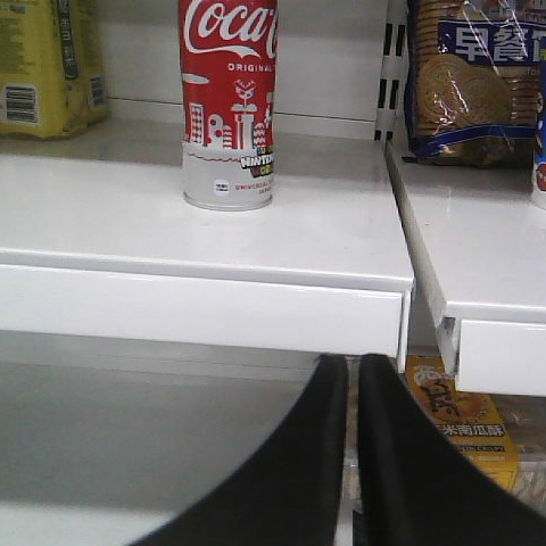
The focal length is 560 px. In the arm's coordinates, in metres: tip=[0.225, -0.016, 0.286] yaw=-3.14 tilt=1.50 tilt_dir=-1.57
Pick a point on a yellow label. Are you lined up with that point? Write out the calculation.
Yellow label: at (468, 418)
Going straight down, the gripper lands at: (342, 496)
Gap right in the picture ≈ 0.122 m
Gap up in the picture ≈ 0.284 m
Picture right, in the arm's axes = (cos(yaw), sin(yaw)) = (cos(-3.14), sin(-3.14)) = (-1.000, -0.002)
Picture up, in the arm's axes = (-sin(yaw), cos(yaw)) = (0.002, -1.000)
Move = gap right × picture right + gap up × picture up = 0.122 × (-1.000, -0.002) + 0.284 × (0.002, -1.000) = (-0.121, -0.284) m
Goal = tip + move = (0.225, -0.016) + (-0.121, -0.284) = (0.104, -0.300) m
Length of the move = √((-0.121)² + (-0.284)²) = 0.309 m
Lined up (within 0.02 m)? 0.309 ≥ 0.02, so no
